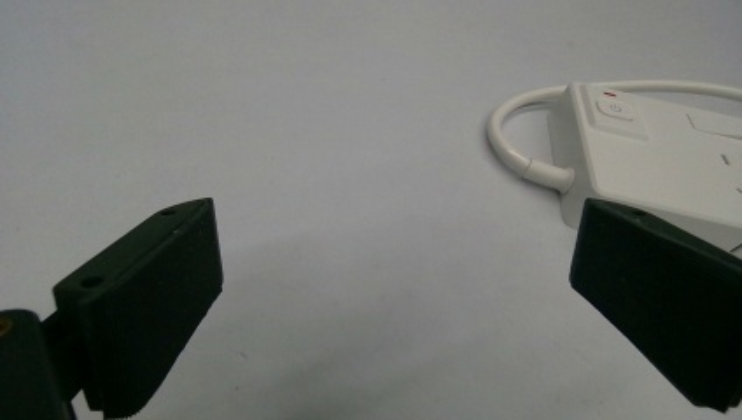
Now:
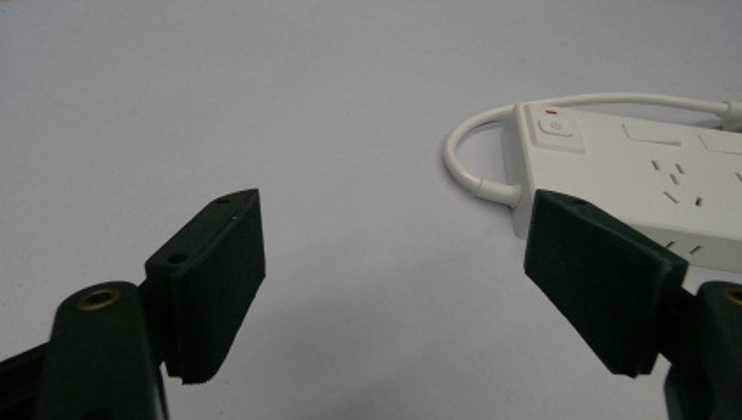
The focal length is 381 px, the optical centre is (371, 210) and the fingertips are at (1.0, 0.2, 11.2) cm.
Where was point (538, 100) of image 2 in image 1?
[594, 82]
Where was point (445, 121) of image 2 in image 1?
[489, 98]
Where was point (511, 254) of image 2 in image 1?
[561, 244]
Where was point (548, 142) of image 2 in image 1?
[607, 125]
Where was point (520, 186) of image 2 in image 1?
[573, 170]
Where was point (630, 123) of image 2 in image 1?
[696, 113]
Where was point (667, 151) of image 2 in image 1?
[737, 146]
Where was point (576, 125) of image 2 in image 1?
[637, 110]
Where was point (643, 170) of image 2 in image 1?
[711, 164]
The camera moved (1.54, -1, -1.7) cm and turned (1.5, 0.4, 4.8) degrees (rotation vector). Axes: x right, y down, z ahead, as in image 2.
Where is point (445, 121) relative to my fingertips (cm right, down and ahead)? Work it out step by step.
Match in image 1: (489, 98)
Lens distortion: small
Corrected for the turn = (489, 98) rotated by (-1.5, -0.4, -4.8) degrees = (476, 100)
Parallax in x = 476 - 445 = 31 px
Pixels from centre = 476 - 371 = 105 px
Depth = (focal length × move right - pixels from centre × move ahead) / parallax = (381 × 1.54 - 105 × (-1.7)) / 31 = (586.74 - (-178.5)) / 31 = 765.24 / 31 = 24.7 cm
Right of the camera = (x - centre x) × depth / focal length = (445 - 371) × 24.7 / 381 = 4.8 cm
Down from the camera = (y - centre y) × depth / focal length = (121 - 210) × 24.7 / 381 = -5.8 cm
From the fingertips = (right, down, depth) - fingertips = (4.8, -5.8, 24.7) - (1.0, 0.2, 11.2) = (3.8, -6.0, 13.5) cm
Between the fingers? no
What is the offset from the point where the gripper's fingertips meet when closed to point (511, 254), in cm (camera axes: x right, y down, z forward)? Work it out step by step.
Match in image 1: (561, 244)
Lens distortion: small
Corrected for the turn = (561, 244) rotated by (-1.5, -0.4, -4.8) degrees = (561, 238)
Parallax in x = 561 - 511 = 50 px
Pixels from centre = 561 - 371 = 190 px
Depth = (focal length × move right - pixels from centre × move ahead) / parallax = (381 × 1.54 - 190 × (-1.7)) / 50 = (586.74 - (-323)) / 50 = 909.74 / 50 = 18.2 cm
Right of the camera = (x - centre x) × depth / focal length = (511 - 371) × 18.2 / 381 = 6.7 cm
Down from the camera = (y - centre y) × depth / focal length = (254 - 210) × 18.2 / 381 = 2.1 cm
From the fingertips = (right, down, depth) - fingertips = (6.7, 2.1, 18.2) - (1.0, 0.2, 11.2) = (5.7, 1.9, 7.0) cm
Between the fingers? no
